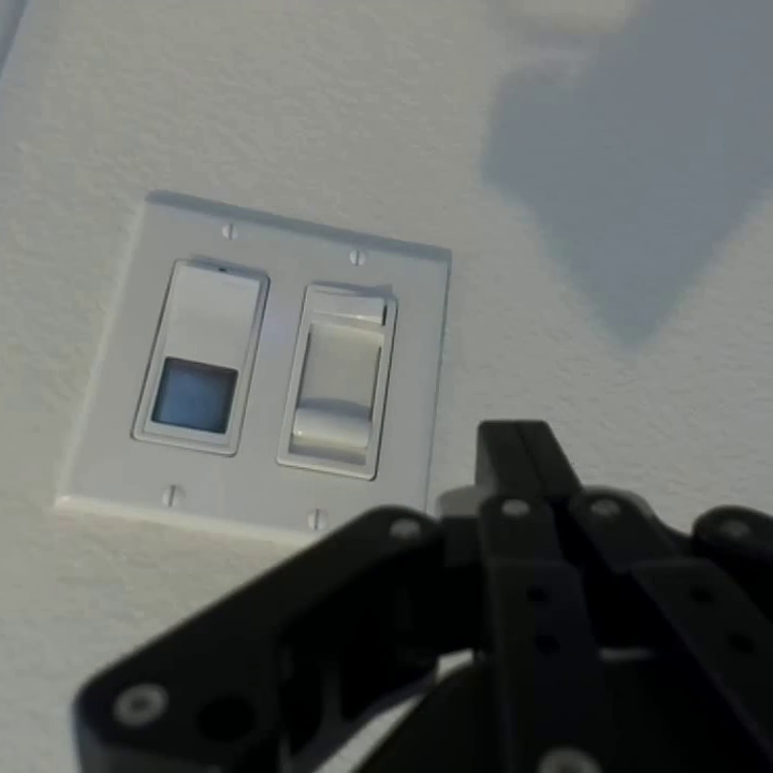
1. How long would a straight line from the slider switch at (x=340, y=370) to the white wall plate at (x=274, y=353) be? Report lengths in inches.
I get 0.9in.
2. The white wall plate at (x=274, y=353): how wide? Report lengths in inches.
Around 4.5in, I'd say.
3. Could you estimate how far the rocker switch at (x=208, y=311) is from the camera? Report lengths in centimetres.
It's 26.9cm away.
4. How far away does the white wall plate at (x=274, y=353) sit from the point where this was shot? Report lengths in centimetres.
It's 26.7cm away.
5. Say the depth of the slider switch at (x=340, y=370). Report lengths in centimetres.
I'd estimate 27.0cm.
